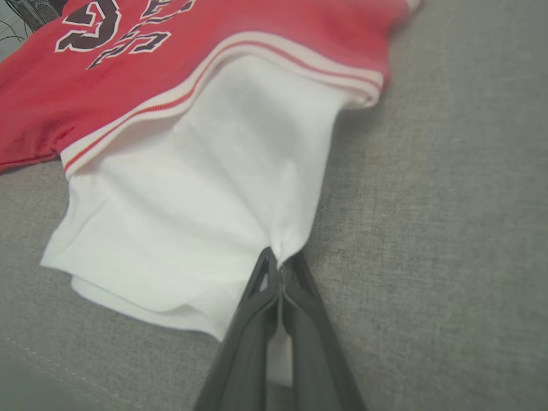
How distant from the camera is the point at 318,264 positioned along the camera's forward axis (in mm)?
92

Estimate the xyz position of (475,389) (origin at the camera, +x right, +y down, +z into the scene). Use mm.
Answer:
(48, 44, 62)

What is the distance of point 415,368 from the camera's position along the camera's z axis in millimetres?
69

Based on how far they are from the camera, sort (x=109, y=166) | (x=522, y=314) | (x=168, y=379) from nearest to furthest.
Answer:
(x=522, y=314)
(x=168, y=379)
(x=109, y=166)

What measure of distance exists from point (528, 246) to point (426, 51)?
0.280 ft

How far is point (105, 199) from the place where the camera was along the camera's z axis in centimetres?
13.7

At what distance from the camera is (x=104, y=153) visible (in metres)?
0.147

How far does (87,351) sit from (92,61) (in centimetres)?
21.0

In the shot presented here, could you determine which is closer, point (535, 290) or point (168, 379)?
point (535, 290)

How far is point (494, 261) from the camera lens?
71mm

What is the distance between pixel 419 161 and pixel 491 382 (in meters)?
0.064

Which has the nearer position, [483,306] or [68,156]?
[483,306]

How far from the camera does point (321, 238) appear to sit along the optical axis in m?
0.095

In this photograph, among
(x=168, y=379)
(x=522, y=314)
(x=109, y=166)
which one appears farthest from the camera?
(x=109, y=166)

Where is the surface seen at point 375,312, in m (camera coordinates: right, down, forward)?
(0.029, 0.031, 0.078)

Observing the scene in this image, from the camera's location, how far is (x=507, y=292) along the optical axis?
6.7 cm

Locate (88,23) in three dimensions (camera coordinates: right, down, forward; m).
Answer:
(-0.162, -0.159, 0.255)

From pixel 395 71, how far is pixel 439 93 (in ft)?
0.071

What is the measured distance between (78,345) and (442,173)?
0.501 ft

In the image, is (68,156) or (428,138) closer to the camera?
(428,138)

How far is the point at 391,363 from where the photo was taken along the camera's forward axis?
0.235 ft

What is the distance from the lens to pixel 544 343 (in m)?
0.060
